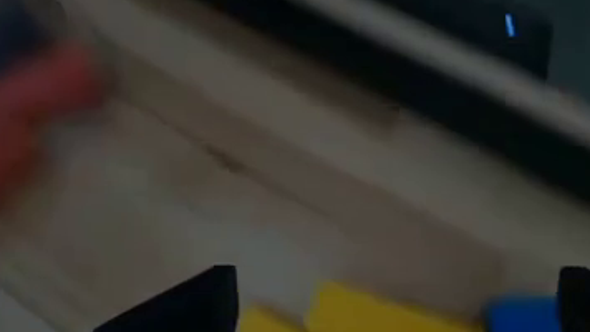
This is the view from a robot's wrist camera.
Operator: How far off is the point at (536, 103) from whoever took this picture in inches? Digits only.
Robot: 9.2
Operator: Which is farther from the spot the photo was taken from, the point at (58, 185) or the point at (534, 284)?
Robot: point at (58, 185)
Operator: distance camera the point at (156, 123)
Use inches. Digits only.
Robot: 11.4
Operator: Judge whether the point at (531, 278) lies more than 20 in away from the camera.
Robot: No.
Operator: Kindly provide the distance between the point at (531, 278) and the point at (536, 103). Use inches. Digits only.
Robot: 3.1
